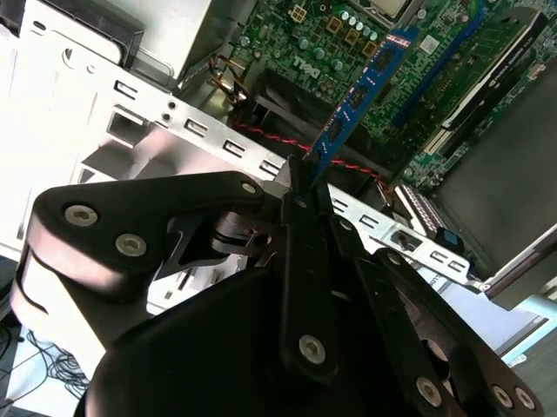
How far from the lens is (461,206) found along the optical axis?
0.323 metres

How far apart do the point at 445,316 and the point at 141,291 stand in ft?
0.283

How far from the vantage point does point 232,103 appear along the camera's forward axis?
24.1cm

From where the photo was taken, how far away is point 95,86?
0.168 metres

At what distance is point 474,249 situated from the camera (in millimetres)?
284

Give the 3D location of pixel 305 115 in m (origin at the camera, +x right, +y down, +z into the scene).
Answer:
(0.018, -0.058, 0.221)

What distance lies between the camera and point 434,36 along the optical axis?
291mm

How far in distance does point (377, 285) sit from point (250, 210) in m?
0.047

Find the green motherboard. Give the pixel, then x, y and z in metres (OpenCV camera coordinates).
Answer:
(326, 36), at (0.042, -0.145, 0.293)

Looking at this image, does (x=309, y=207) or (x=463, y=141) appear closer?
(x=309, y=207)

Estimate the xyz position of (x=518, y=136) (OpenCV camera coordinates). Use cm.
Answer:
(21.0, -6.0, 29.8)

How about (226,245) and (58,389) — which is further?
(58,389)

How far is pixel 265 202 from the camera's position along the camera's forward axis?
0.125 m

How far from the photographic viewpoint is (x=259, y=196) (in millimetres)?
120

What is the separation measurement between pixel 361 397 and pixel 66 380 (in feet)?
7.187

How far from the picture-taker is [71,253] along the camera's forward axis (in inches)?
2.70

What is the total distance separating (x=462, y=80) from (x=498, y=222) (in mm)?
118

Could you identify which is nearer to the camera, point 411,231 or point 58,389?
point 411,231
